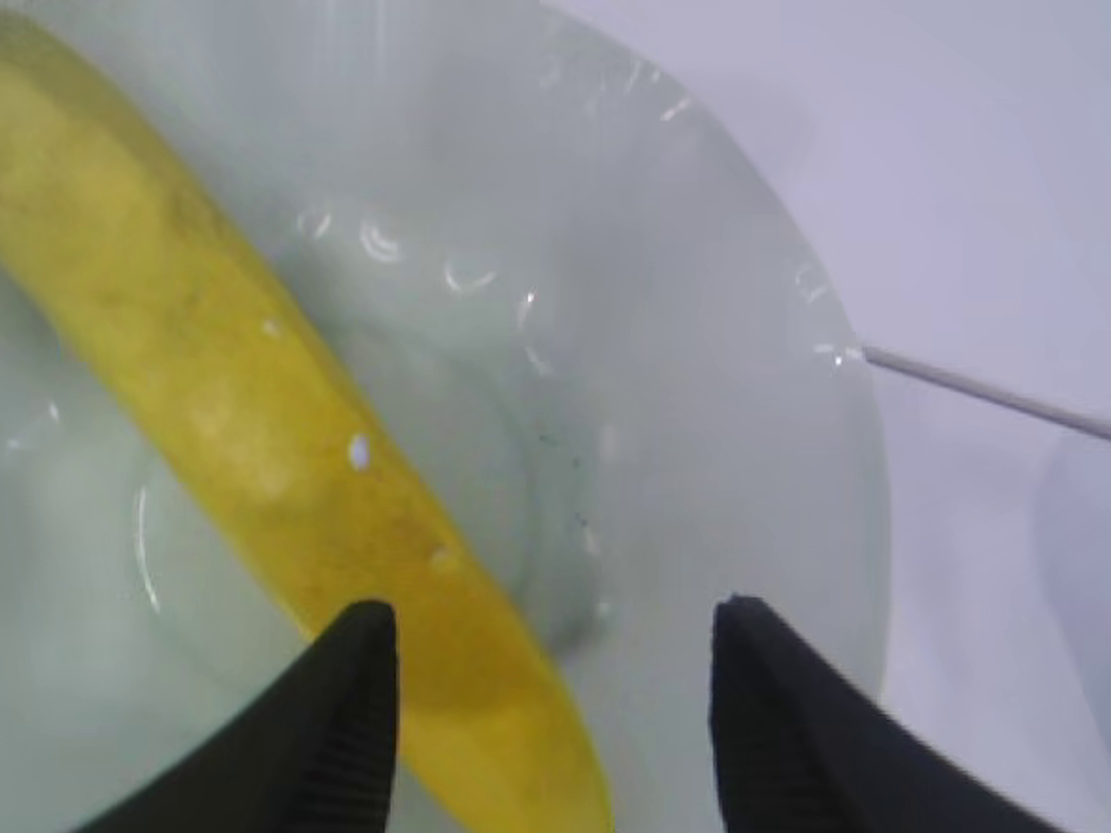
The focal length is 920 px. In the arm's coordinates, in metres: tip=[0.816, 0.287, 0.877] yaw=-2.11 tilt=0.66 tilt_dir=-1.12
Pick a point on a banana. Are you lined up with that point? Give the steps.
Banana: pixel (55, 170)
Going straight down, the gripper lands at: (435, 637)
Error right in the picture ≈ -0.066 m
Error up in the picture ≈ 0.072 m
Picture right, in the arm's axes = (cos(yaw), sin(yaw)) = (cos(-2.11), sin(-2.11)) = (-0.513, -0.858)
Picture up, in the arm's axes = (-sin(yaw), cos(yaw)) = (0.858, -0.513)
Move = error right * picture right + error up * picture up = -0.066 * (-0.513, -0.858) + 0.072 * (0.858, -0.513) = (0.096, 0.020) m
Target = tip + move = (0.816, 0.287) + (0.096, 0.020) = (0.912, 0.307) m
Length of the move = sqrt(0.096^2 + 0.020^2) = 0.098 m
Lined up (within 0.02 m)? 0.098 >= 0.02, so no
